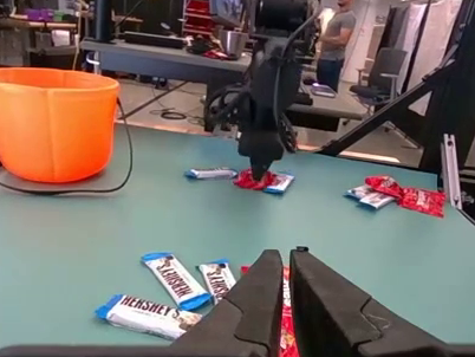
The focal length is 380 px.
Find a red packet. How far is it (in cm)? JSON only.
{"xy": [425, 201], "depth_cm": 64.8}
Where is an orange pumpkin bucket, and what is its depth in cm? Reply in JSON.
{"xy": [50, 105], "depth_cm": 45.4}
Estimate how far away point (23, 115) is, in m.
0.456
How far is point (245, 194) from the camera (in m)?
0.575
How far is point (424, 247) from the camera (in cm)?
50.1
